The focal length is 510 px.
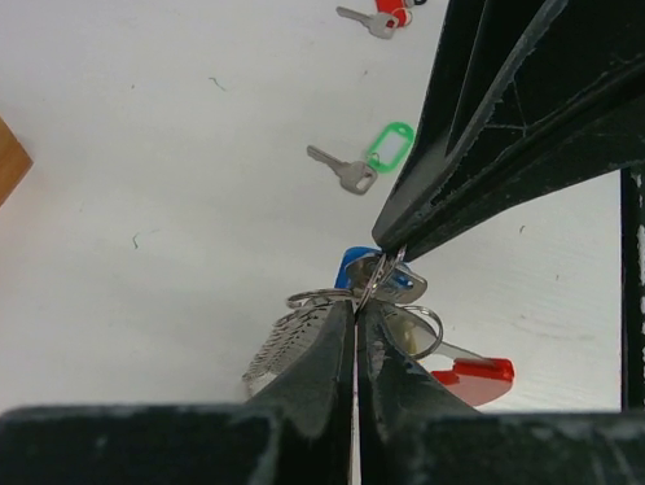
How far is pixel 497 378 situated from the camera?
0.554 ft

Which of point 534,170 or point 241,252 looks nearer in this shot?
point 534,170

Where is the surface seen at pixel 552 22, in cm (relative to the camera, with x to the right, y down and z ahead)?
(3.7, -3.5, 7.8)

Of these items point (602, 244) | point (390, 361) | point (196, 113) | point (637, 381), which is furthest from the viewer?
point (196, 113)

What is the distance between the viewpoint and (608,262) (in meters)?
0.323

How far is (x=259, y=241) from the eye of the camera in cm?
31.7

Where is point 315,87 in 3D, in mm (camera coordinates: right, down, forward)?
(-5, -115, 378)

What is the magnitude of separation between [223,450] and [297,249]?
284 millimetres

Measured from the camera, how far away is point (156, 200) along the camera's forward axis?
1.073 feet

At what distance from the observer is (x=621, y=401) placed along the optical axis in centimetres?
28.1

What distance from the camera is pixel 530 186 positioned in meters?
0.105

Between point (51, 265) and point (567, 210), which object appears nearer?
point (51, 265)

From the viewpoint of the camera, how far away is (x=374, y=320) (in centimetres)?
12.1

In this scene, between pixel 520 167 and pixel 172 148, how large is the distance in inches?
11.22

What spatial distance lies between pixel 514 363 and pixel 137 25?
1.193 feet

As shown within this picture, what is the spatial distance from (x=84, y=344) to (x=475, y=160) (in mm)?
251

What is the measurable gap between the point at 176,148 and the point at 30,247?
4.15 inches

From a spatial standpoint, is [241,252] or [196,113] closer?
[241,252]

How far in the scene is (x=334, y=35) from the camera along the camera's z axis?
404mm

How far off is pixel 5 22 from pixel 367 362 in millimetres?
423

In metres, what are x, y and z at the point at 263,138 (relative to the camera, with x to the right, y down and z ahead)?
(-0.040, -0.072, 0.354)

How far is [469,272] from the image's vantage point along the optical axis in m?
0.314

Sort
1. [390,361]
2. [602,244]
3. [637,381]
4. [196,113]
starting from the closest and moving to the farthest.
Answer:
[390,361] → [637,381] → [602,244] → [196,113]
